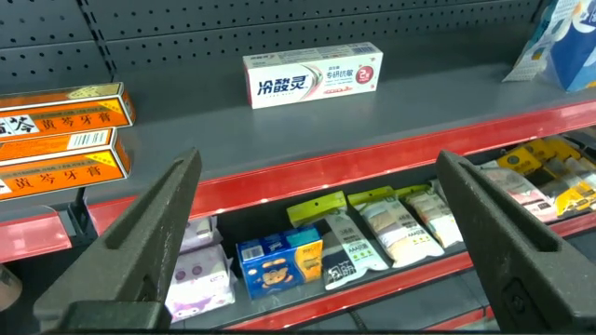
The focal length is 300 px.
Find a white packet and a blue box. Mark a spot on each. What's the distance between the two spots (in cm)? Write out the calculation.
White packet: pixel (426, 203), depth ~ 80.5 cm
Blue box: pixel (280, 257), depth ~ 57.5 cm
Offset across the image ~ 38.5 cm
Depth offset = 80.5 - 57.5 = 23.0 cm
Total distance = sqrt(offset across the image**2 + depth offset**2) = sqrt(38.5**2 + 23.0**2) = 44.8 cm
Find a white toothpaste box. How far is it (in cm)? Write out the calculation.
Location: (304, 74)
Edges: (247, 82), (380, 66)
Apparent size = sqrt((380 - 247)**2 + (82 - 66)**2) = 134 px
Physical size ~ 19.1 cm
Distance = focal length * physical size / apparent size = 300 * 19.1 / 134 = 42.8 cm
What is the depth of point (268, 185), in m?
0.35
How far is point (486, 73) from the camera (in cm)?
50.1
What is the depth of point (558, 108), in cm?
42.3
